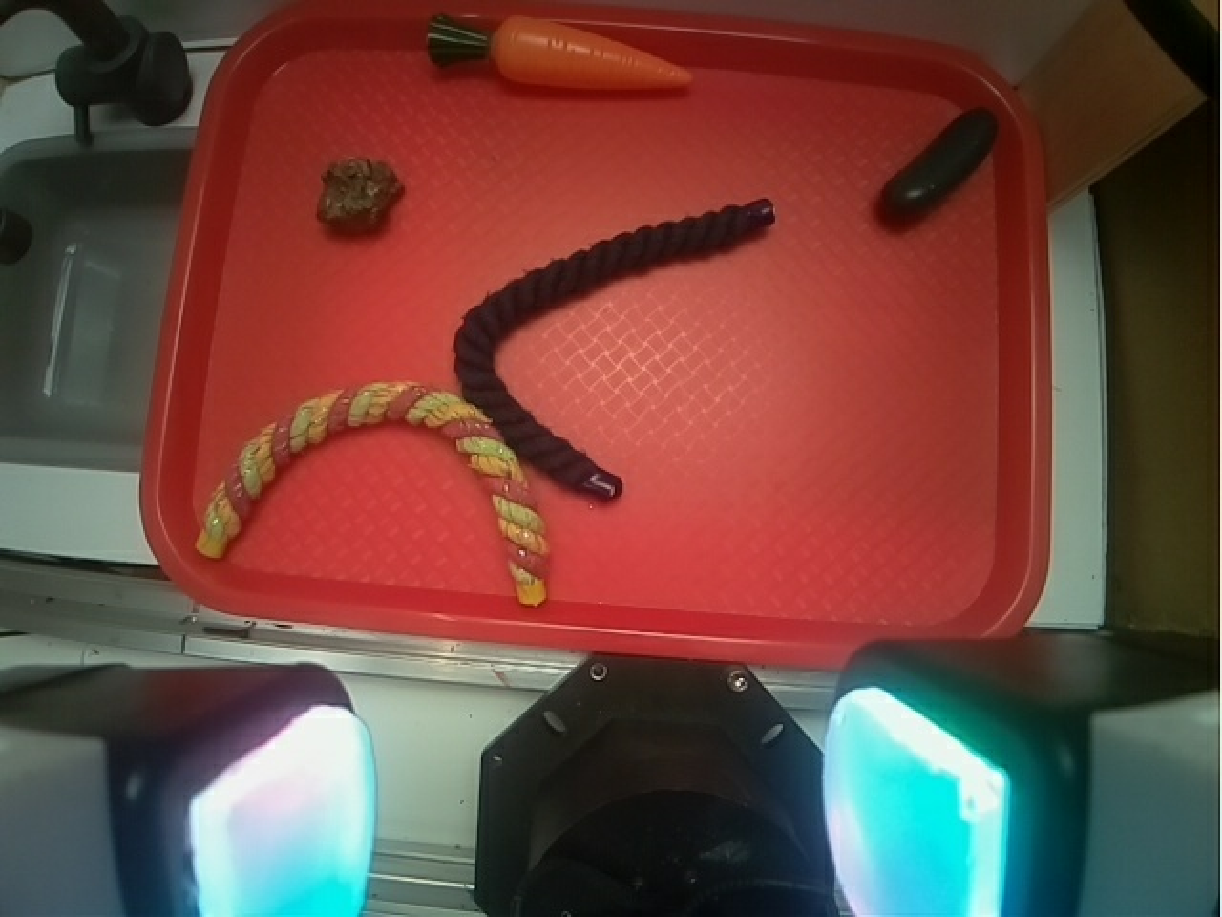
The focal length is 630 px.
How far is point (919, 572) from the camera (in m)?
0.279
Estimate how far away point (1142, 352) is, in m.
0.268
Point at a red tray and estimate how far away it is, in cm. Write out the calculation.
Position in the image: (821, 516)
Edge pixels: (170, 292), (1049, 370)
Apparent span = √((1049 − 170)² + (370 − 292)²) = 882 px
Actual span ≈ 41.1 cm
Distance from the camera = focal length × actual span ÷ apparent span = 630 × 41.1 ÷ 882 = 29.4 cm
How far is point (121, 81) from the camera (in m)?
0.291
